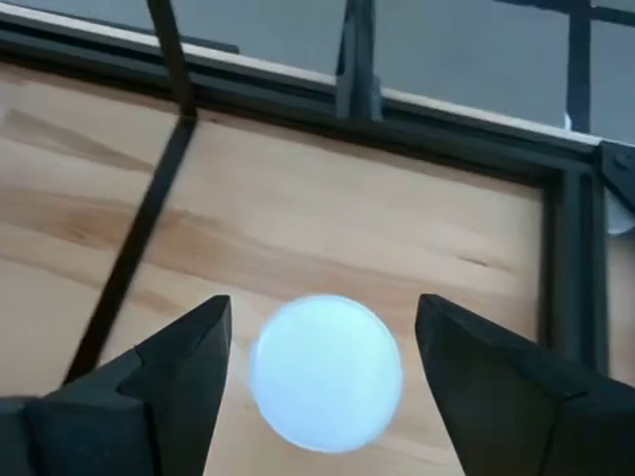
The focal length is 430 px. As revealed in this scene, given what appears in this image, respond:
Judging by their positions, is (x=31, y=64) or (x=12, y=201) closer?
(x=12, y=201)

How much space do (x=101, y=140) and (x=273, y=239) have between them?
0.112 metres

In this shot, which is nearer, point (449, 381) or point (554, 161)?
point (449, 381)

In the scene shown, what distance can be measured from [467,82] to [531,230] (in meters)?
1.251

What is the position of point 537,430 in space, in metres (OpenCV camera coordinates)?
(0.032, 0.028, 0.064)

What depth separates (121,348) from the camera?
18.2 cm

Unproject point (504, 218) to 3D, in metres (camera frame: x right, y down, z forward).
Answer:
(0.092, -0.010, 0.219)

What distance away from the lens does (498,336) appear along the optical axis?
8.2 cm

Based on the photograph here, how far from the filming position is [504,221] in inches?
8.59

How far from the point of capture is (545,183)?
0.227m

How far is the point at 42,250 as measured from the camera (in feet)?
0.646

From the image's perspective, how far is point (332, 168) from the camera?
0.738 feet

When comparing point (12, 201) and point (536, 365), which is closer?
point (536, 365)

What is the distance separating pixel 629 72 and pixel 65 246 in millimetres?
1695

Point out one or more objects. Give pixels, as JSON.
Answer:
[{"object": "white cap", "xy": [328, 373]}]

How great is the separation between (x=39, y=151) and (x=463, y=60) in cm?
138.7

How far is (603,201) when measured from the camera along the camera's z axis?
21.2 centimetres

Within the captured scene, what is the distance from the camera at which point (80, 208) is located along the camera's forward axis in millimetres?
207
